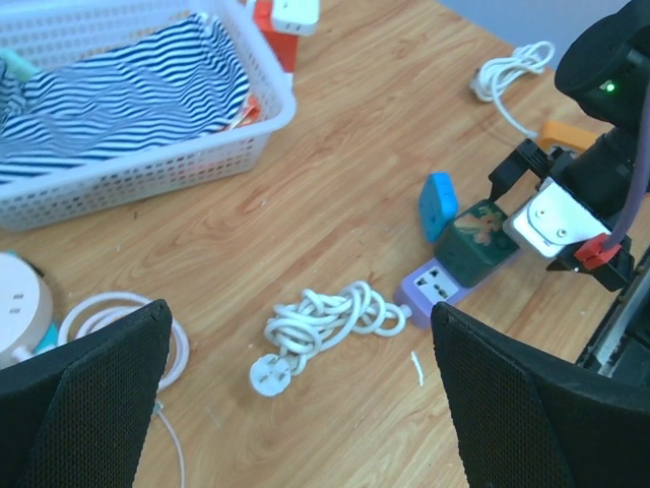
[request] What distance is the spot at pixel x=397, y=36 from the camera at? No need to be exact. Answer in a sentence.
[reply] The spot at pixel x=397, y=36 sits about 71 centimeters away.
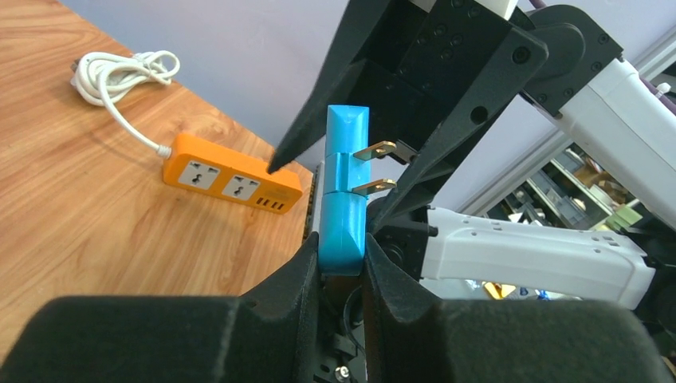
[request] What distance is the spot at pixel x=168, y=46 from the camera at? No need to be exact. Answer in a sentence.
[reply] The spot at pixel x=168, y=46 sits about 54 centimeters away.
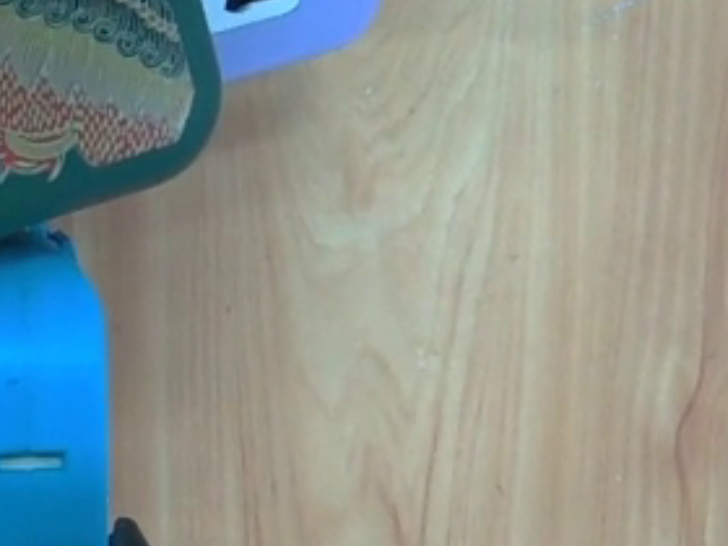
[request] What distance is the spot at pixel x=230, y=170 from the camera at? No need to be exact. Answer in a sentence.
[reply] The spot at pixel x=230, y=170 sits about 21 centimeters away.
